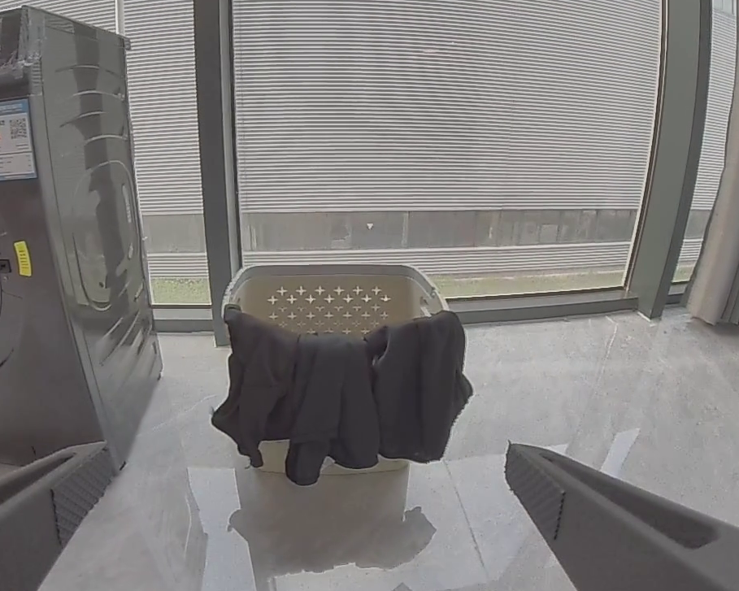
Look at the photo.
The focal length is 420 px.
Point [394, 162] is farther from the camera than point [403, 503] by 429 mm.
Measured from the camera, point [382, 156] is 1177 mm away.
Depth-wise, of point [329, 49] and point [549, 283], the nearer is point [329, 49].
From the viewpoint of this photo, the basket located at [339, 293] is 893 mm away.
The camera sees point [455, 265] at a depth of 1378 mm.
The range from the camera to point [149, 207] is 1104 mm.
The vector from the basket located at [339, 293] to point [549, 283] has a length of 918 mm.
